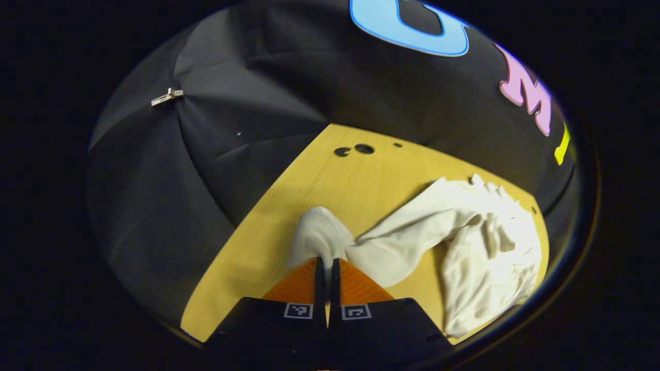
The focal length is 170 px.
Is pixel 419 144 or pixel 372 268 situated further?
pixel 419 144

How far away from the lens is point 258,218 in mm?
243

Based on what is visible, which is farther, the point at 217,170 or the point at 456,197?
the point at 217,170

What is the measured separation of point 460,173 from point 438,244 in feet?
0.997

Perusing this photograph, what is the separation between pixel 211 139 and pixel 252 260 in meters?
0.433

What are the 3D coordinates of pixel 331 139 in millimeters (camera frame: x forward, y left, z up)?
(448, -7, 157)

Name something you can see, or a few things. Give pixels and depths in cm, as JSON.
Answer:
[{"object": "worktop", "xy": [356, 180], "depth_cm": 33.2}]

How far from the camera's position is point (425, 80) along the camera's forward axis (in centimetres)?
26.0

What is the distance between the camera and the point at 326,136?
46.3cm

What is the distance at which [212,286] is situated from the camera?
142 millimetres

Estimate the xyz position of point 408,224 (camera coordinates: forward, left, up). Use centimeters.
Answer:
(23.9, -12.8, -6.6)

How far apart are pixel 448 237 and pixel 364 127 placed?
420mm

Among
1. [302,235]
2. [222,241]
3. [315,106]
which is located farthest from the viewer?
[222,241]

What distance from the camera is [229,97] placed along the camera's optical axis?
0.346 meters

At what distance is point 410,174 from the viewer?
35.0 centimetres

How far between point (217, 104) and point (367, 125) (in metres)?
0.465

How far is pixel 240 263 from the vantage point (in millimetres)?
179

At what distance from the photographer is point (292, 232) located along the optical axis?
0.748 feet
